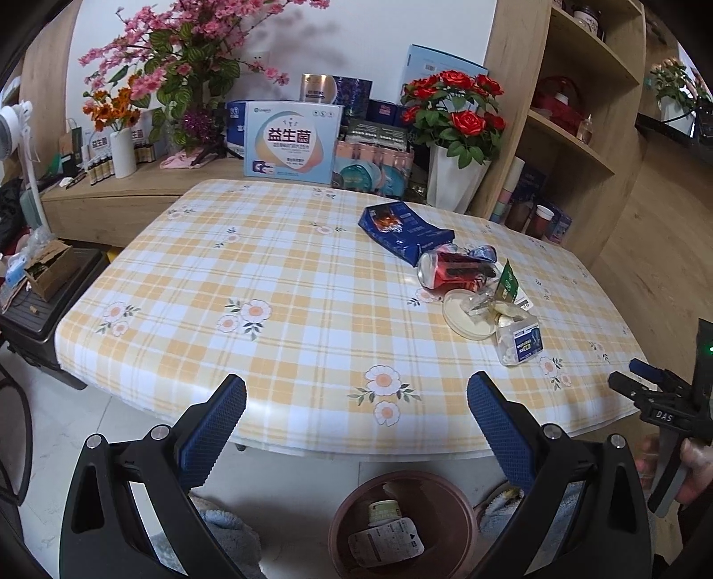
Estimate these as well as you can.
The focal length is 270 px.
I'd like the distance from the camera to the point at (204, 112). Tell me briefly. Roughly 716 mm from the viewpoint.
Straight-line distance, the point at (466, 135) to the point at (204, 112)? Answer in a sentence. I'd say 876 mm.
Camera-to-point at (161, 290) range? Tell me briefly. Roughly 316 mm from the viewpoint.
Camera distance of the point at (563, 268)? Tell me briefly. 602 mm from the camera.
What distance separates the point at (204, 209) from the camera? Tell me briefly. Somewhere near 490 mm.
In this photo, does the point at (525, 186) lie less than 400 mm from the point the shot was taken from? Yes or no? no
